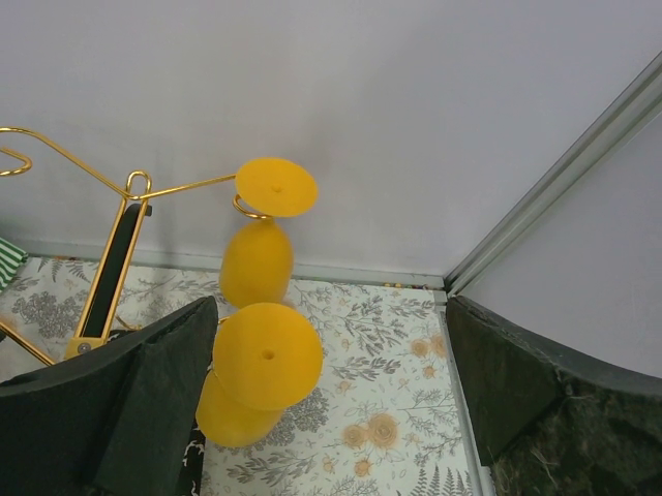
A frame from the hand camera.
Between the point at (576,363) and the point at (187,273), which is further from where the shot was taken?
The point at (187,273).
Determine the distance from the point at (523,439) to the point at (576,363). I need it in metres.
My estimate is 0.021 metres.
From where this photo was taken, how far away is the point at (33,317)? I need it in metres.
Roughly 0.516 metres from the viewpoint.
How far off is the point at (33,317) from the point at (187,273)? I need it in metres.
Just about 0.198 metres.
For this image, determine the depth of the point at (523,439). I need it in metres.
Looks like 0.090 metres.
